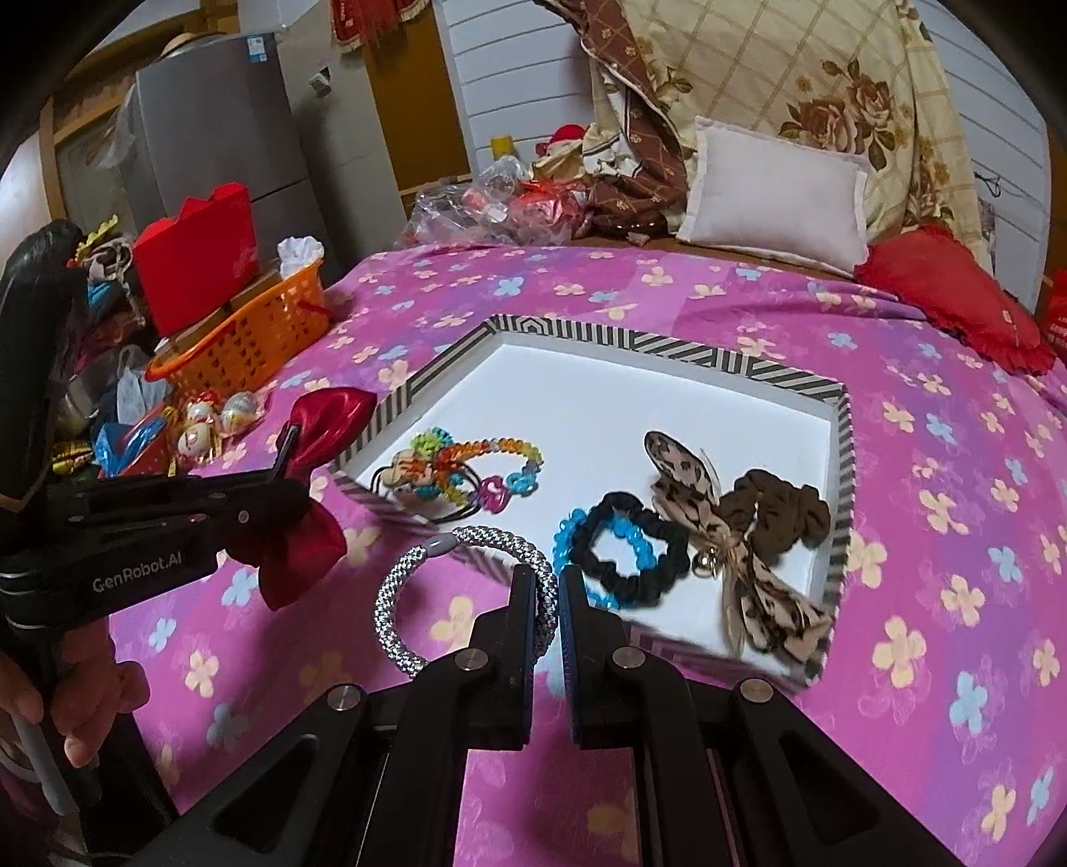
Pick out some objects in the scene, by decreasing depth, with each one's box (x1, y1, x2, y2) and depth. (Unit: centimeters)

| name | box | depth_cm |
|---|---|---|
| white pillow | [678, 117, 870, 277] | 60.7 |
| orange plastic basket | [145, 260, 329, 399] | 42.2 |
| colorful beaded bracelet | [411, 427, 544, 514] | 28.4 |
| blue beaded bracelet | [553, 509, 658, 610] | 23.0 |
| black scrunchie | [570, 492, 690, 606] | 19.4 |
| brown scrunchie | [716, 469, 830, 566] | 18.3 |

